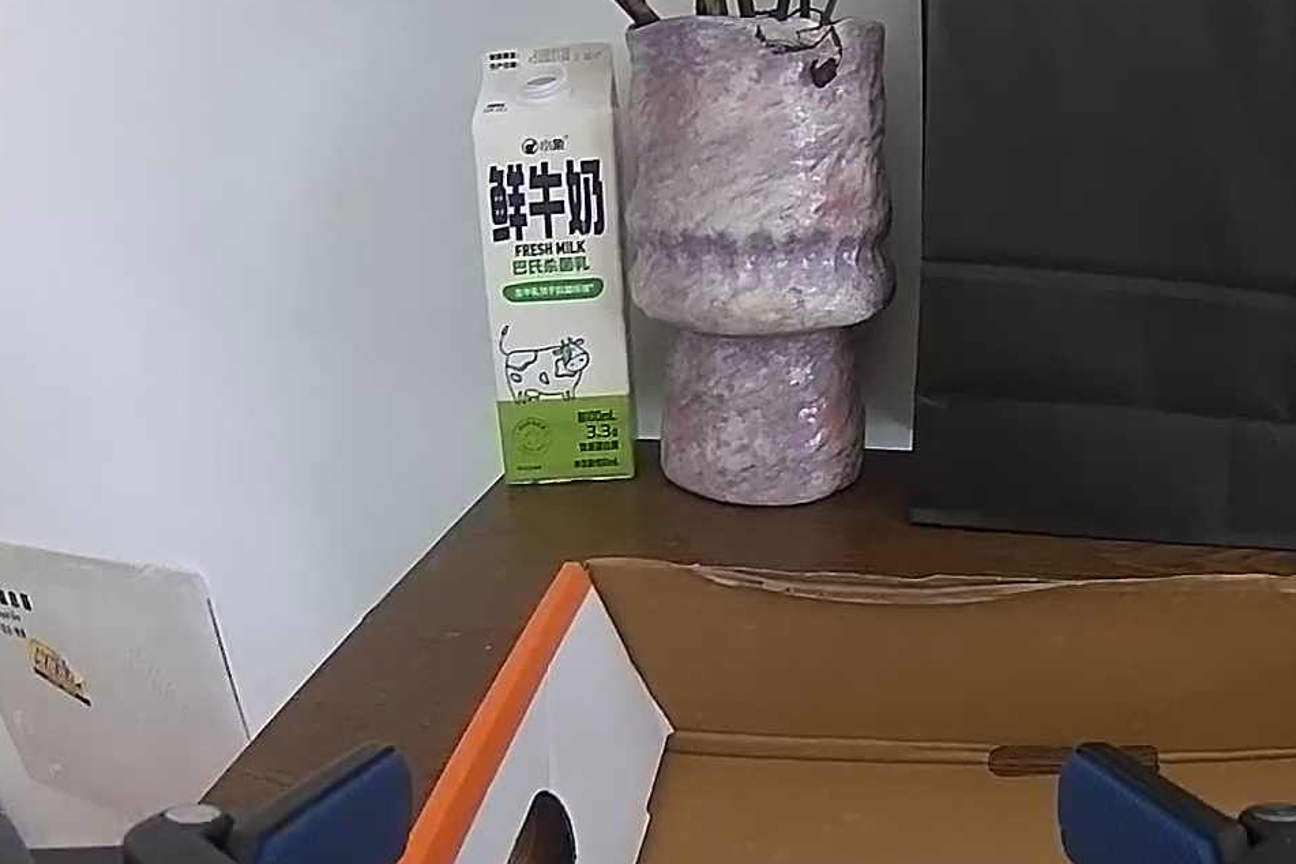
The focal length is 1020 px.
Which side of the image, right or left, is farther from the black paper bag seen at (x=1189, y=78)?

left

Suppose the black paper bag seen at (x=1189, y=78) and a cup placed at the exact middle of the image trade positions. Which way does the black paper bag seen at (x=1189, y=78) travel, right or left?

left

